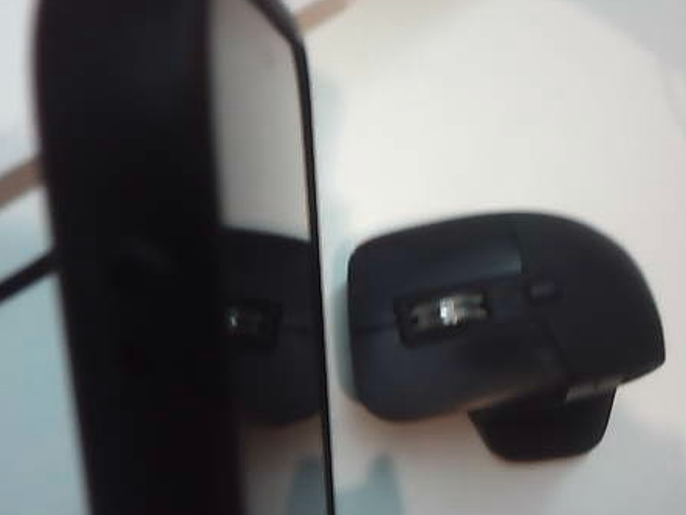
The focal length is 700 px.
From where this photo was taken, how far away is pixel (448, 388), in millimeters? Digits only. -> 186
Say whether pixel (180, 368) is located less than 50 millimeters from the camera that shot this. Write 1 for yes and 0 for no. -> 0
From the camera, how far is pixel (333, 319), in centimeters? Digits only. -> 20.6
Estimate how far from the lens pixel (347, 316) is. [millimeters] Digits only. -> 207
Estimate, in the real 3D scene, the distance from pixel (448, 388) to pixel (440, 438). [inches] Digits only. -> 1.4
